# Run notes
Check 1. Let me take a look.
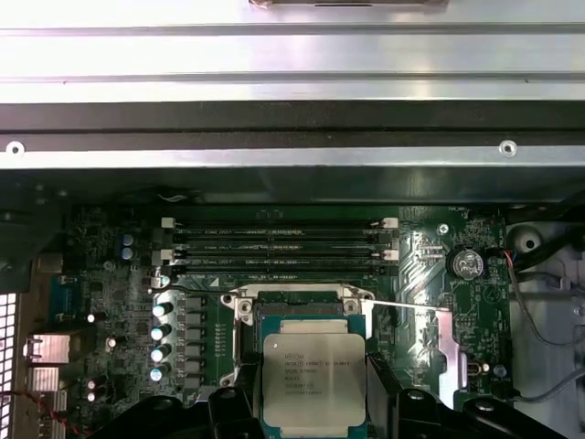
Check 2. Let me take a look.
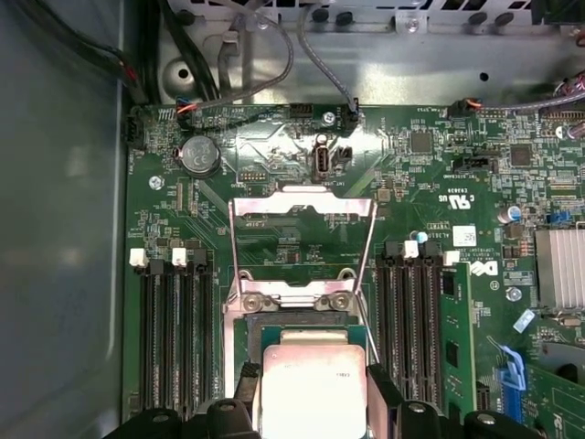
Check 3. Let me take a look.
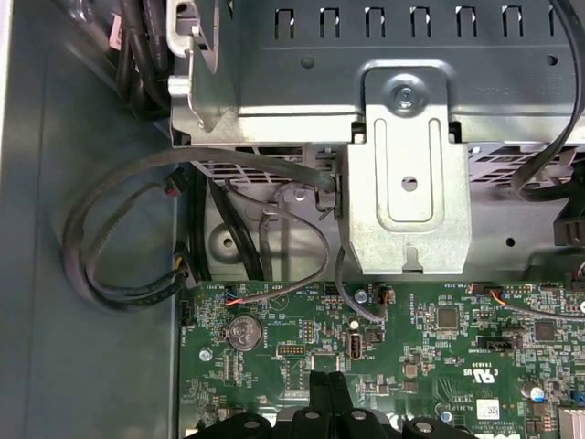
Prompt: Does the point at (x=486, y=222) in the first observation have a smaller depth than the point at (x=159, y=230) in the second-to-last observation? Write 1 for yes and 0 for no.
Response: 0

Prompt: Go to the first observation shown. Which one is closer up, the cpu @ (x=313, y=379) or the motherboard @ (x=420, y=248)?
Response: cpu

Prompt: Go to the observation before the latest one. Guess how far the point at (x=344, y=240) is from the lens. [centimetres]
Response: 19.7

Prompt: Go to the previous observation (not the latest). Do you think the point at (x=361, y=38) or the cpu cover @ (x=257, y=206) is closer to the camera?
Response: cpu cover @ (x=257, y=206)

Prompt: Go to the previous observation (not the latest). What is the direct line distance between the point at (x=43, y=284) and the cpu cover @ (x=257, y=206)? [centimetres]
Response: 8.3

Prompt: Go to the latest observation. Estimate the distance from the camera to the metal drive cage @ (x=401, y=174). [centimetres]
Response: 14.3

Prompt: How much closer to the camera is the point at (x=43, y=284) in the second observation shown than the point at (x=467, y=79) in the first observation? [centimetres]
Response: 14.5

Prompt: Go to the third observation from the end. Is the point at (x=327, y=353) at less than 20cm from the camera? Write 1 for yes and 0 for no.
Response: 1

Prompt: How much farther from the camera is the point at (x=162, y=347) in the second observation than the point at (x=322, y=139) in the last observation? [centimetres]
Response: 3.7

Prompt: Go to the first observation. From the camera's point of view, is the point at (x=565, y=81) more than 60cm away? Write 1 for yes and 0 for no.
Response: 0

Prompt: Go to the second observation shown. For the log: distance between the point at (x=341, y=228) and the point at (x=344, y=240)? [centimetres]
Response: 0.7

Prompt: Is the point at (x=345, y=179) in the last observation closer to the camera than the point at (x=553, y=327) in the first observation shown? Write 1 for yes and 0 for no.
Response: 1

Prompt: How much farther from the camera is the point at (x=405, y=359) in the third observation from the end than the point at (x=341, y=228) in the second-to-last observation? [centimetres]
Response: 4.2

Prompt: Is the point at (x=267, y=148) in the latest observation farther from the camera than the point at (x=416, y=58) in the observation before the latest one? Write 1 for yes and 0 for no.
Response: 0

